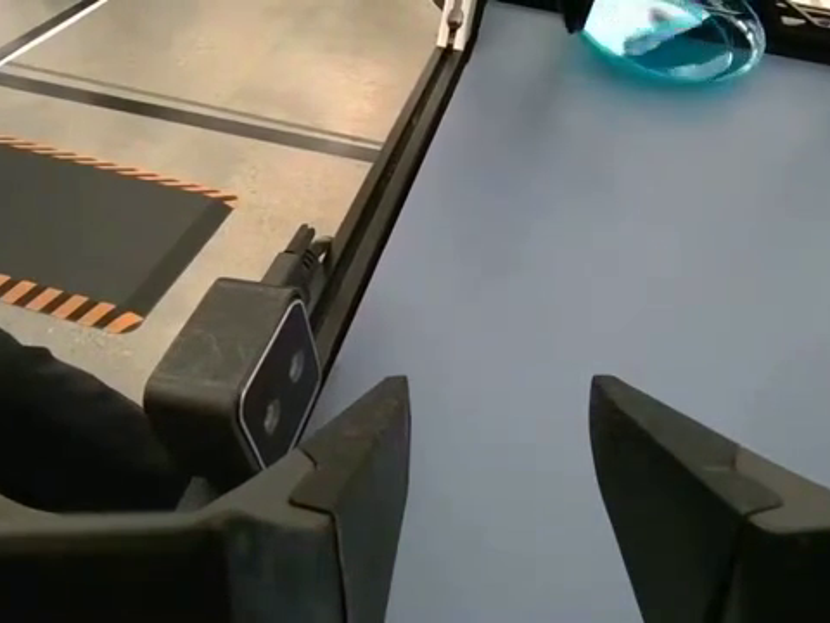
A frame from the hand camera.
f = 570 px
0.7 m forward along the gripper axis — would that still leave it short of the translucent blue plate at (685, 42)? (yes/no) no
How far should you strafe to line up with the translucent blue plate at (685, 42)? 162 mm to the right
